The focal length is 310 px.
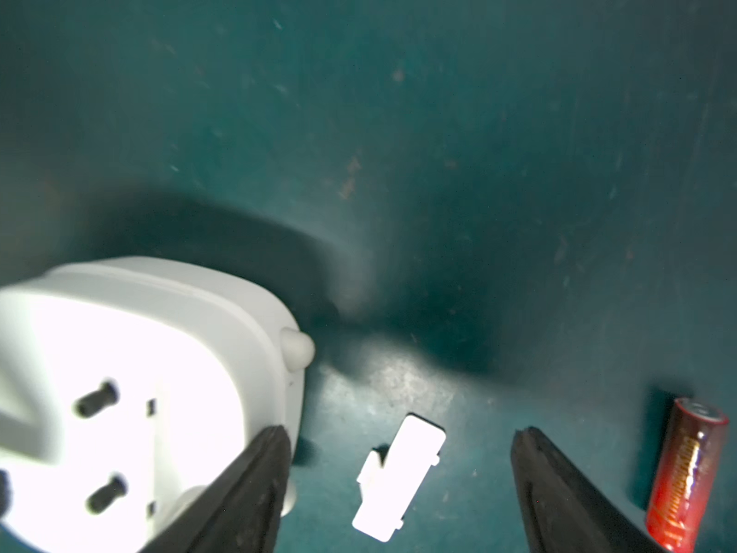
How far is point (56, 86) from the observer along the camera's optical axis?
0.124 m

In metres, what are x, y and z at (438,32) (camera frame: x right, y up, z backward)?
(0.023, 0.074, -0.099)

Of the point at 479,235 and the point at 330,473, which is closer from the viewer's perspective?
the point at 479,235

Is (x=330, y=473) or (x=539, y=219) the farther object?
(x=330, y=473)

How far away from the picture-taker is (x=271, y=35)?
10.8cm

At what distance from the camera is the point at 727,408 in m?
0.106

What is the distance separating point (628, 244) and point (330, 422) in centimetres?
13.0

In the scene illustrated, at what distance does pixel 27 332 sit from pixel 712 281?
21.2 cm

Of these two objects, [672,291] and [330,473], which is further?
[330,473]

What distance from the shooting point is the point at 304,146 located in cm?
11.3

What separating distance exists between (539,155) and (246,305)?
107 millimetres

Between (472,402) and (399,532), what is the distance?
0.224 ft

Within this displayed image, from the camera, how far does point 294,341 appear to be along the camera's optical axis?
102mm

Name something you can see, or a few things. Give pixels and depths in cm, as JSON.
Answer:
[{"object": "white cover", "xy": [399, 478], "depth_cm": 13.2}, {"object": "battery", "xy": [686, 473], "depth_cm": 10.0}]

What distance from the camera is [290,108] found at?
11.1 cm

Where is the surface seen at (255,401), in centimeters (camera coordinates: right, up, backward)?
(-3.2, -3.3, -9.1)

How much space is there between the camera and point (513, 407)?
0.120 m

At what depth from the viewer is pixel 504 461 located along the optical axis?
12.5 cm
